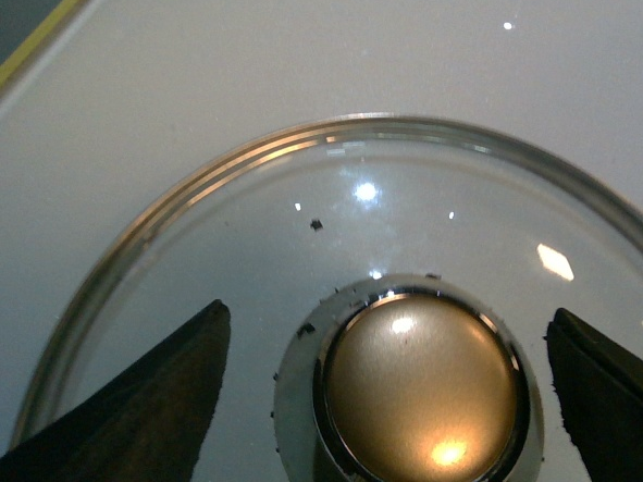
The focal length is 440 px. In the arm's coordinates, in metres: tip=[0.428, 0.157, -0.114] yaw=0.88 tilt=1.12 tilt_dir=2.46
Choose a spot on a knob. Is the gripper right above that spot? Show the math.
Knob: at (423, 390)
Spot straight below the gripper: (385, 318)
Gap right in the picture ≈ 0.007 m
Gap up in the picture ≈ -0.018 m
Picture right, in the arm's axes = (cos(yaw), sin(yaw)) = (cos(0.88), sin(0.88)) = (0.637, 0.771)
Picture up, in the arm's axes = (-sin(yaw), cos(yaw)) = (-0.771, 0.637)
Move = gap right × picture right + gap up × picture up = 0.007 × (0.637, 0.771) + (-0.018) × (-0.771, 0.637) = (0.018, -0.006) m
Target = tip + move = (0.428, 0.157) + (0.018, -0.006) = (0.446, 0.151) m
Length of the move = √(0.018² + (-0.006)²) = 0.019 m
Lined up (within 0.02 m)? 0.019 < 0.02, so yes
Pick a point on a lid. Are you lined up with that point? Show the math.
Lid: at (219, 243)
Spot straight below the gripper: (385, 318)
Gap right in the picture ≈ -0.060 m
Gap up in the picture ≈ 0.053 m
Picture right, in the arm's axes = (cos(yaw), sin(yaw)) = (cos(0.88), sin(0.88)) = (0.637, 0.771)
Picture up, in the arm's axes = (-sin(yaw), cos(yaw)) = (-0.771, 0.637)
Move = gap right × picture right + gap up × picture up = -0.060 × (0.637, 0.771) + 0.053 × (-0.771, 0.637) = (-0.079, -0.012) m
Target = tip + move = (0.428, 0.157) + (-0.079, -0.012) = (0.349, 0.145) m
Length of the move = √((-0.079)² + (-0.012)²) = 0.080 m
Lined up (within 0.02 m)? 0.080 ≥ 0.02, so no
